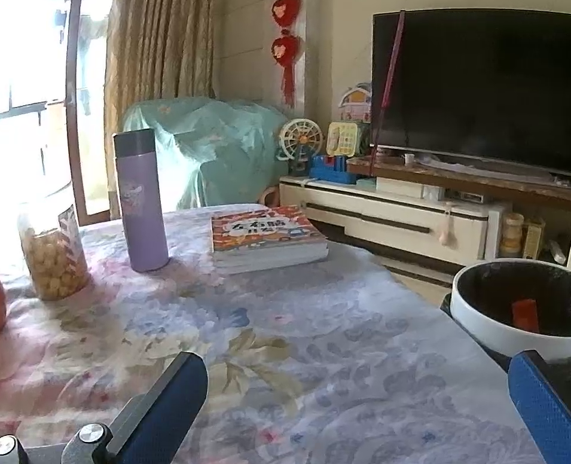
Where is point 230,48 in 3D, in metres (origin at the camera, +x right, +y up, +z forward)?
(-0.461, 1.357, 2.506)

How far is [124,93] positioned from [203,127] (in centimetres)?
69.6

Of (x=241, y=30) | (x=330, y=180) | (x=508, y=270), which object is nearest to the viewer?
(x=508, y=270)

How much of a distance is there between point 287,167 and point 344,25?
887mm

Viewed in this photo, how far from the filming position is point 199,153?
5.974ft

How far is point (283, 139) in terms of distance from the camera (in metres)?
1.939

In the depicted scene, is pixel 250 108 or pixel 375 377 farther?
pixel 250 108

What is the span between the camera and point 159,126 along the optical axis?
1.996 m

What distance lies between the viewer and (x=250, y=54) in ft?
7.813

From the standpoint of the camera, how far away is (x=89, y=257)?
534 mm

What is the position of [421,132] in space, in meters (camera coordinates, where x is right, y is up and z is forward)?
(0.601, 0.459, 1.546)

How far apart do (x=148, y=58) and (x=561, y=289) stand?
255.9 cm

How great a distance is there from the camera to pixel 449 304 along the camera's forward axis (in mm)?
365

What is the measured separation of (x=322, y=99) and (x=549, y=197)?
1.416 metres

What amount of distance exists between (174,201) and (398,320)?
1.682 m

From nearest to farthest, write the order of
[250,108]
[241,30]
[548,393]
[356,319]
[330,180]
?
[548,393]
[356,319]
[330,180]
[250,108]
[241,30]

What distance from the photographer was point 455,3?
1392 mm

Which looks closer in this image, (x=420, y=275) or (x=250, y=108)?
(x=420, y=275)

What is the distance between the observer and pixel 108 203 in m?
2.363

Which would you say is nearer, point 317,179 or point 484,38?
point 484,38

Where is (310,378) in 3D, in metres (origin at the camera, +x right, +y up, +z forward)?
(0.016, -0.114, 0.271)

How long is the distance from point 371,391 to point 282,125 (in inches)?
74.11

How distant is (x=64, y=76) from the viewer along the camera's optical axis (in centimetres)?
195.1
